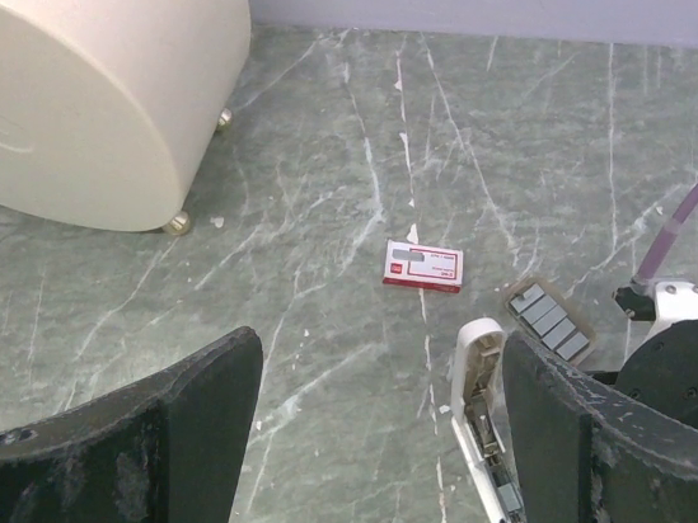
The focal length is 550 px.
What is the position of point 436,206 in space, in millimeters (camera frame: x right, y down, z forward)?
(86, -53, 529)

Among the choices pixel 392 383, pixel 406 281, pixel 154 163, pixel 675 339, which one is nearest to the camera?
pixel 675 339

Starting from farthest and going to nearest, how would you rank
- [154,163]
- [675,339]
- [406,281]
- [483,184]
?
[483,184]
[406,281]
[154,163]
[675,339]

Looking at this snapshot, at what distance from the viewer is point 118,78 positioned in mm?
319

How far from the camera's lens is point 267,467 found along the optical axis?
0.408 m

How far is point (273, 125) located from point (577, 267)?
33.2cm

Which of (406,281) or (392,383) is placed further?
(406,281)

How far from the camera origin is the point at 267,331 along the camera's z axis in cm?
46.1

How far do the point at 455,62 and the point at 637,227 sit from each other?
0.276 metres

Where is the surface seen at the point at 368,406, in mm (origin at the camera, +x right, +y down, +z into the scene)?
(16, 115, 433)

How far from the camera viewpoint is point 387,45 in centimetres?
63.8

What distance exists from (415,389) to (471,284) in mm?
111

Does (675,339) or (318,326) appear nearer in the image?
(675,339)

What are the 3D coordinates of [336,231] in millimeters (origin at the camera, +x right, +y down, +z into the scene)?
(-10, -27, 511)

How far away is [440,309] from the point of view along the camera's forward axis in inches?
18.75

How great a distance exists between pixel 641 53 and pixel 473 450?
549mm

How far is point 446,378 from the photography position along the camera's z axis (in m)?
0.445

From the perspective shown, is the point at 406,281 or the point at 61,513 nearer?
the point at 61,513

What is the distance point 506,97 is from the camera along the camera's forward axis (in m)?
0.607

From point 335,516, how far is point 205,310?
195 millimetres

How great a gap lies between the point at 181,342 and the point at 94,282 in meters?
0.093

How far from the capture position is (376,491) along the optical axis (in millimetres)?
401

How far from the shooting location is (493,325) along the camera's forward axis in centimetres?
34.4
